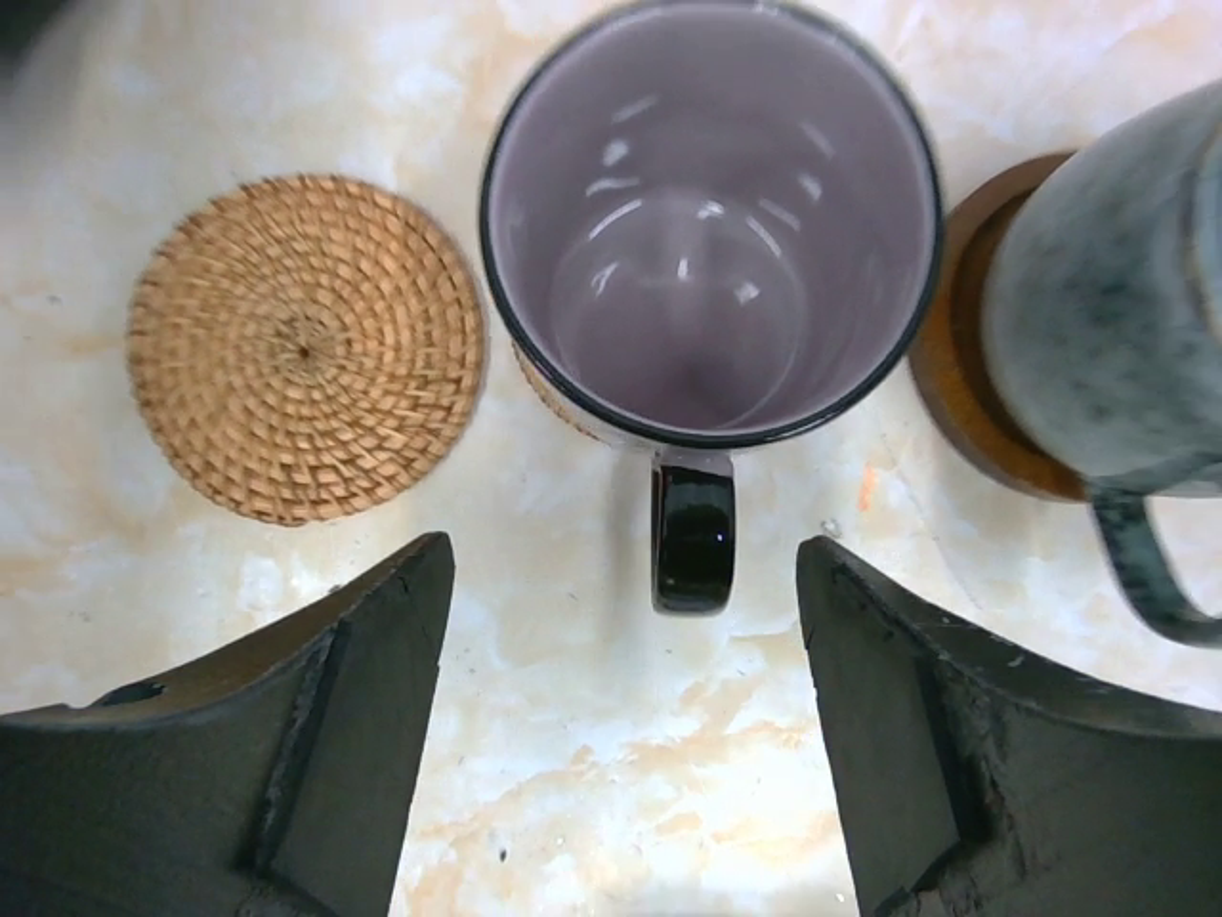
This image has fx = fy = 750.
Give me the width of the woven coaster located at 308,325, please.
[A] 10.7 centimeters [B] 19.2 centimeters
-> [A] 10.7 centimeters
